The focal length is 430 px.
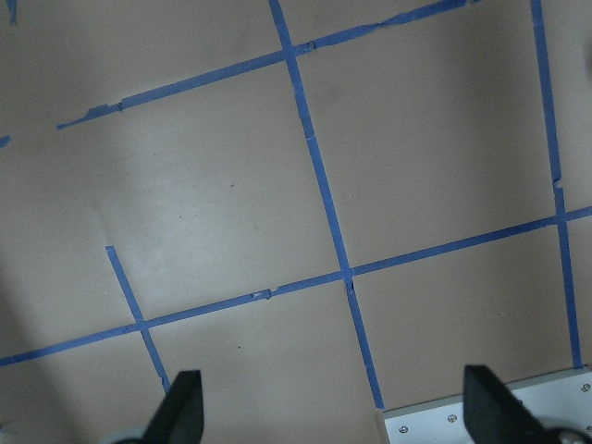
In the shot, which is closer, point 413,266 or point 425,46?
point 425,46

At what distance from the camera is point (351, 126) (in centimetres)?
43.9

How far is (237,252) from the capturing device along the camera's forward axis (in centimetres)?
47.8

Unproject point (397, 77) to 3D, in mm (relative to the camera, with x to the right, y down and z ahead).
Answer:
(99, -145, 425)

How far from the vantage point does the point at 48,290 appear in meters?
0.49

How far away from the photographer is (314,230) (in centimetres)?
47.0

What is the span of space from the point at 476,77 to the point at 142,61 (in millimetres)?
330

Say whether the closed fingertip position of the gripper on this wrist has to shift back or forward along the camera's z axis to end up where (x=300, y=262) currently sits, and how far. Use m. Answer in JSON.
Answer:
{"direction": "forward", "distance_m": 0.320}

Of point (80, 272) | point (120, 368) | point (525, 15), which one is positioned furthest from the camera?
point (120, 368)

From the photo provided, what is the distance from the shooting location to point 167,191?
0.46 metres

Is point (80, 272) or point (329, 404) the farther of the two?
point (329, 404)

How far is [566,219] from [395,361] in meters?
0.25

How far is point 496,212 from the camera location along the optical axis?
0.46 meters

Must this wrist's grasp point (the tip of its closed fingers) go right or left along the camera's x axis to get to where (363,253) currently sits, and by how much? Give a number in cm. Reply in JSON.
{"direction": "right", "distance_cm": 6.2}

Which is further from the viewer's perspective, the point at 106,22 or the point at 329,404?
the point at 329,404

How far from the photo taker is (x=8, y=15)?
41.0cm

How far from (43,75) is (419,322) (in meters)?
0.48

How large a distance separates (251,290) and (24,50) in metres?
0.34

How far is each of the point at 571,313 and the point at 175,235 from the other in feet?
1.52

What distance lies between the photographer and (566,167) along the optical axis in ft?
1.47

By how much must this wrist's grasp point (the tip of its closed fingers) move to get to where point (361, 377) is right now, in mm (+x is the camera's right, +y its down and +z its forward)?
(66, 131, 363)

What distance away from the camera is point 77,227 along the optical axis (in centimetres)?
47.0

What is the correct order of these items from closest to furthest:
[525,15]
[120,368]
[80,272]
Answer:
[525,15] < [80,272] < [120,368]

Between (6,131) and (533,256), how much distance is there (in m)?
0.58

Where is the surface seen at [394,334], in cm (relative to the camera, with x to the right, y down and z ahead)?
(11.5, 13.1, 50.6)

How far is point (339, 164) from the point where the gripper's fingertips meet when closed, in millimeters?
315

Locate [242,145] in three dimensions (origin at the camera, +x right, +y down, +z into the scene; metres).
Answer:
(-0.056, -0.081, 0.445)
